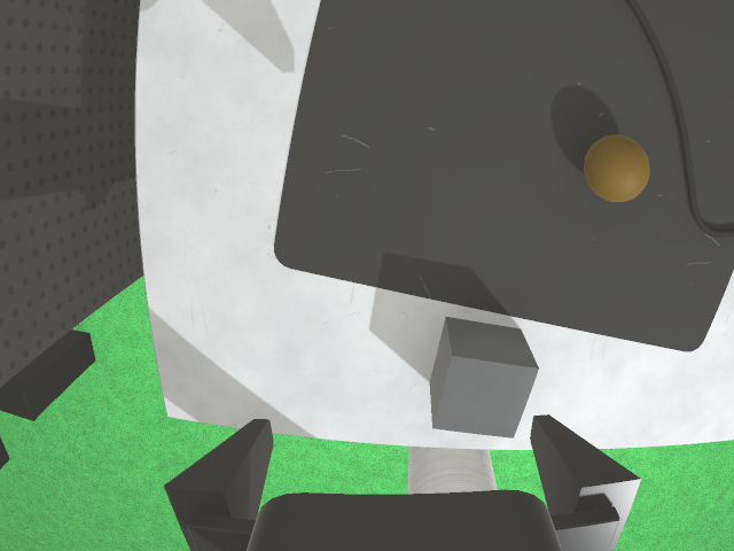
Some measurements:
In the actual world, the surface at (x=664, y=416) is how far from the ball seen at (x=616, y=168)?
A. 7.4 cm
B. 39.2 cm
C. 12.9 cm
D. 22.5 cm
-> D.
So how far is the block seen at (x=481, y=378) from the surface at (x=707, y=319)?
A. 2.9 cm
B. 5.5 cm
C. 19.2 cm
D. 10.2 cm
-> C.
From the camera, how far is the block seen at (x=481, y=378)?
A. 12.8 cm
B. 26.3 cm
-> B.
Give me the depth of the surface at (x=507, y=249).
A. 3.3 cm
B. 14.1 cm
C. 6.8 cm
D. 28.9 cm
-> D.
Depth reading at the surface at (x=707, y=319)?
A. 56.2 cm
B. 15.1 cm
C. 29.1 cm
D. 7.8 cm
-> C.
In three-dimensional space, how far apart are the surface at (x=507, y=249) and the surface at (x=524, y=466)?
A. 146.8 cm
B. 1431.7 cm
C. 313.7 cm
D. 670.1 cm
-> A.
